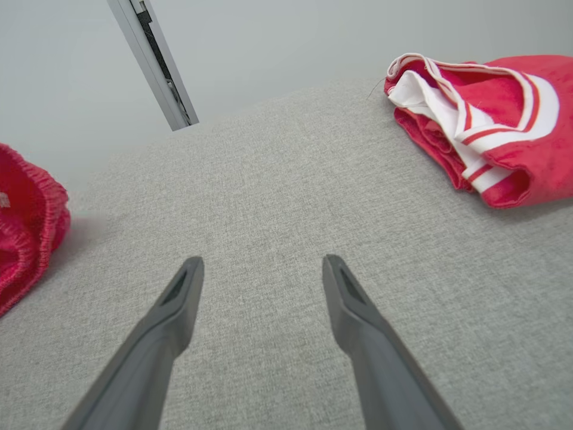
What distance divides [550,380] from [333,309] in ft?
0.28

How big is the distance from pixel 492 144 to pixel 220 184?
0.578ft

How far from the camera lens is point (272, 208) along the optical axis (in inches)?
7.91

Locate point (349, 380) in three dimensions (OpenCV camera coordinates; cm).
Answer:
(2.4, 6.4, 11.7)

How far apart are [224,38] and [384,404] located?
0.64 metres

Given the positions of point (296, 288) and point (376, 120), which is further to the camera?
point (376, 120)

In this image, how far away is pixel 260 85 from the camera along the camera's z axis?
62.3 cm

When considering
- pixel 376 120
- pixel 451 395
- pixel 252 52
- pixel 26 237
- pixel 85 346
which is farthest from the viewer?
pixel 252 52

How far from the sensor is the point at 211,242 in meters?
0.19

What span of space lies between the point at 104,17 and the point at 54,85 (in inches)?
6.60

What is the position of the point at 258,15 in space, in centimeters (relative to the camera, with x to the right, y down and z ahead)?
(-5.2, -37.4, 54.3)

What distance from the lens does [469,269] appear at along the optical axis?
0.14 m

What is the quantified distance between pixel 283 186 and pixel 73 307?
0.16 m

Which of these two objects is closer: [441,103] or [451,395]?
[451,395]

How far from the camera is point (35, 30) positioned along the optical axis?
1.525 feet

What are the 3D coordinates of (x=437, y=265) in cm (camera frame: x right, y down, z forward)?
(7.2, 2.4, 14.9)

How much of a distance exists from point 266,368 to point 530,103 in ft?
0.72

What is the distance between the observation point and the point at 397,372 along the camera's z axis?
6.8 centimetres

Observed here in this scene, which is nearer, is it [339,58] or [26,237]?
[26,237]

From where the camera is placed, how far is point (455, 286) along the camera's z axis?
139mm

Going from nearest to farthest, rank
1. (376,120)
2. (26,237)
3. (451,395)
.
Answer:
(451,395), (26,237), (376,120)

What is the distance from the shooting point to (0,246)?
18.0 cm

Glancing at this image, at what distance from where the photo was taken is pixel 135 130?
0.61 metres
